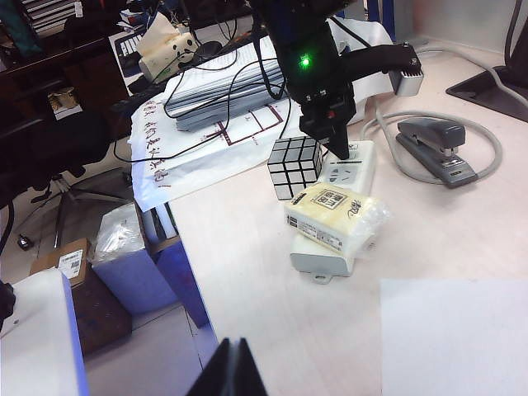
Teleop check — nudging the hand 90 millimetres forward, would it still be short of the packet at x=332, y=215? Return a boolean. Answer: true
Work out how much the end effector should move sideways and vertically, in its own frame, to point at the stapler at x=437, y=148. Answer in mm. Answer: right 193 millimetres and down 94 millimetres
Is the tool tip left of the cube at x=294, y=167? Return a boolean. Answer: true
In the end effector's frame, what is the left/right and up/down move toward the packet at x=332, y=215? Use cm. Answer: right 6.1 centimetres and down 10.9 centimetres
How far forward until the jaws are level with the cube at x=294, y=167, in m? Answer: around 0.335 metres
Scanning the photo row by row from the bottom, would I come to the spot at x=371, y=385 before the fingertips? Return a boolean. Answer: true
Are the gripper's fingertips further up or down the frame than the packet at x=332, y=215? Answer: down
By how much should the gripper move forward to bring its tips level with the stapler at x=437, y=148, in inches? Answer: around 13.2 inches
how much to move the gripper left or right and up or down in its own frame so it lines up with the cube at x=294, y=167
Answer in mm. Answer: right 33 millimetres and down 120 millimetres
